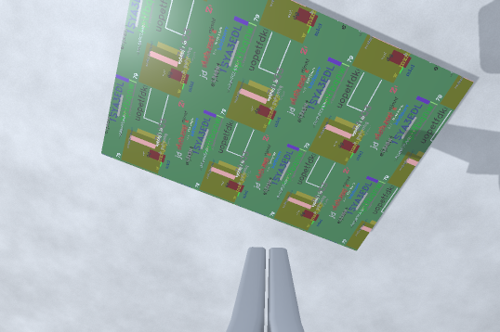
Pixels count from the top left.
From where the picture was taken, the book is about 207 mm away.
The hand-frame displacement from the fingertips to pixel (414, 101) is 89 mm to the right, 7 mm up and 138 mm forward.
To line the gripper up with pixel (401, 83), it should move 80 mm to the right and 18 mm up.
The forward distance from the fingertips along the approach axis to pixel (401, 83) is 139 mm.
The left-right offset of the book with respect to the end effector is 3 mm to the right.
